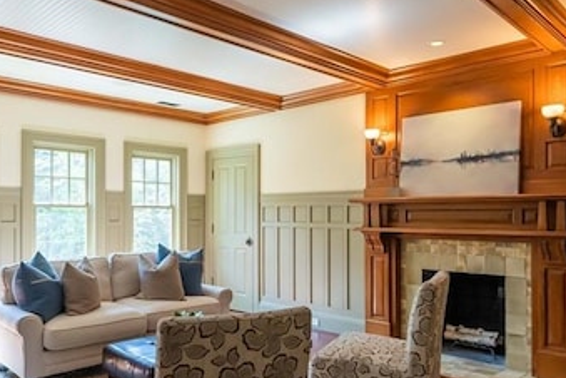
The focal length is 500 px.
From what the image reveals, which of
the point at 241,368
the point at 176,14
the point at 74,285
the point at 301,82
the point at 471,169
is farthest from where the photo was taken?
the point at 301,82

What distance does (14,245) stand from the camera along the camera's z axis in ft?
16.7

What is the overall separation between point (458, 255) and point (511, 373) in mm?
1078

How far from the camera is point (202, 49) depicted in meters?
4.27

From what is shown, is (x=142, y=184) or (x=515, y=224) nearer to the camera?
(x=515, y=224)

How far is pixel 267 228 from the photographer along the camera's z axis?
20.5 ft

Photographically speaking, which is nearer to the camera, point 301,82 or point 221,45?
point 221,45

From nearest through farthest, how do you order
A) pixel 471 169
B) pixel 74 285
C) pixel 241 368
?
pixel 241 368 → pixel 74 285 → pixel 471 169

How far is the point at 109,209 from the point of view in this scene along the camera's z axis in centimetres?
596

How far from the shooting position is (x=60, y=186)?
5.60 metres

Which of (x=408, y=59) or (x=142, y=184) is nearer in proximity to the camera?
(x=408, y=59)

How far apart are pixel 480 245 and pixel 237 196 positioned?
310 cm

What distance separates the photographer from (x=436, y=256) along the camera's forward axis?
4871mm

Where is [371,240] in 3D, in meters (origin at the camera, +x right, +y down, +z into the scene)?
(0.87, 0.53, 5.16)

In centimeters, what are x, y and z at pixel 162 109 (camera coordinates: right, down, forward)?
(-156, -100, 645)

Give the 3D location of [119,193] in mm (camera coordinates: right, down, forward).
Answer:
(-2029, 58, 6061)

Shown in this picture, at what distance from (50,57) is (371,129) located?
3.04m

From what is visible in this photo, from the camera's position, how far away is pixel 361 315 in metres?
5.32

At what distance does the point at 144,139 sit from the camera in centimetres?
637

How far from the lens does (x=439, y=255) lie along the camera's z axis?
15.9 ft

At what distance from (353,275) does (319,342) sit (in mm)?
801

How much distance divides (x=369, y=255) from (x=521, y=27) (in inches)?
95.3

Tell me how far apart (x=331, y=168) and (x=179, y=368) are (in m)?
4.12
